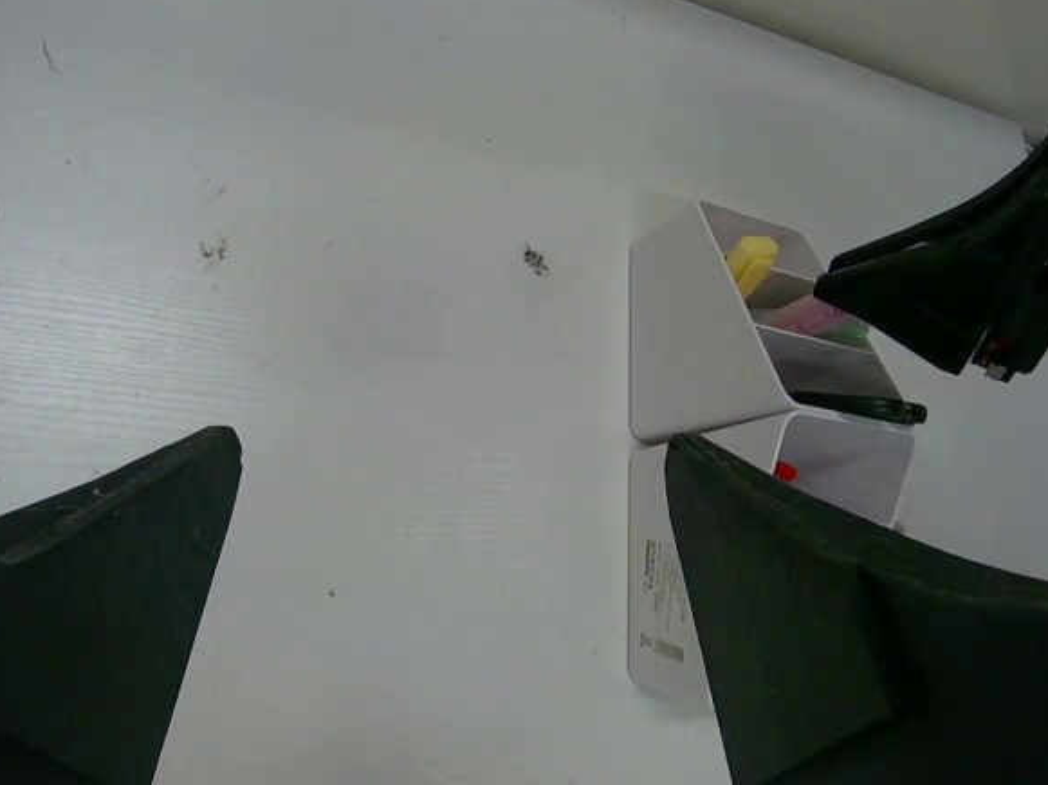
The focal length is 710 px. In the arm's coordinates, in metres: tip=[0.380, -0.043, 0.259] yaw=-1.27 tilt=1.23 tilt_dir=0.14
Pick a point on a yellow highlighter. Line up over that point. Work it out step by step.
Yellow highlighter: at (753, 260)
Where the gripper would land: (267, 526)
Gap right in the picture ≈ 0.228 m
Gap up in the picture ≈ 0.144 m
Picture right, in the arm's axes = (cos(yaw), sin(yaw)) = (cos(-1.27), sin(-1.27)) = (0.296, -0.955)
Picture up, in the arm's axes = (-sin(yaw), cos(yaw)) = (0.955, 0.296)
Move = gap right * picture right + gap up * picture up = 0.228 * (0.296, -0.955) + 0.144 * (0.955, 0.296) = (0.205, -0.175) m
New position = tip + move = (0.380, -0.043) + (0.205, -0.175) = (0.585, -0.218) m
Distance to move = sqrt(0.205^2 + (-0.175)^2) = 0.270 m
Lined up before the move (within 0.02 m)? 0.270 >= 0.02, so no
